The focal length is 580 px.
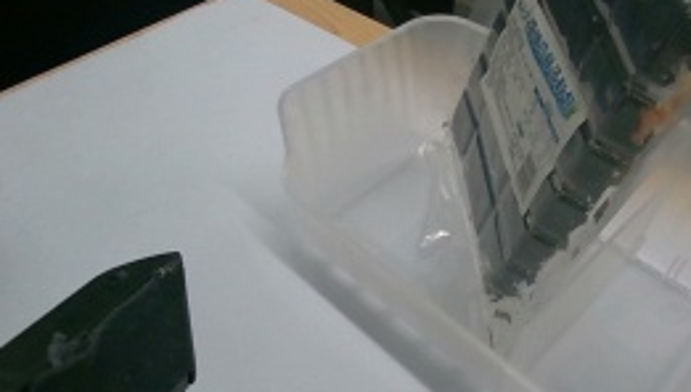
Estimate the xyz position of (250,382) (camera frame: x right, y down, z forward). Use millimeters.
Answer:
(-48, 95, 292)

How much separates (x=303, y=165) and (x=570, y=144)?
0.164 metres

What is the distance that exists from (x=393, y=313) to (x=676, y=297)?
15.8 centimetres

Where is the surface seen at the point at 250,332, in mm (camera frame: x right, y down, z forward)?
(-51, 74, 313)

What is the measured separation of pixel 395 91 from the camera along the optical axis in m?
0.361

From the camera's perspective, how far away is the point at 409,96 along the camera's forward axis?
0.372 metres

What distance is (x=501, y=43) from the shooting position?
0.938 feet

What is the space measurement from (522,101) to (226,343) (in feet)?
0.637

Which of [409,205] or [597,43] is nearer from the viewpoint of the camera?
[597,43]

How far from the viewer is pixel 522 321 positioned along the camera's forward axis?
270 millimetres

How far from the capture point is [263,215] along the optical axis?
37.2 centimetres

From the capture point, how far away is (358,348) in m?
0.299

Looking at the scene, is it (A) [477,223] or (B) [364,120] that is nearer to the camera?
(A) [477,223]

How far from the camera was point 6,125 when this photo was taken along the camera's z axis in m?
0.459

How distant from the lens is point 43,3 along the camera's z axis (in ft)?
3.946

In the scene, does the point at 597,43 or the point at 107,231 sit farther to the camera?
the point at 107,231

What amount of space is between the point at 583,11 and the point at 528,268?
10.9 centimetres

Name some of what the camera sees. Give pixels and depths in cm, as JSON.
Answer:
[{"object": "translucent plastic tub", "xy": [406, 120], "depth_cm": 38.2}, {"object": "white label", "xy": [528, 96], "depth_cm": 24.9}]
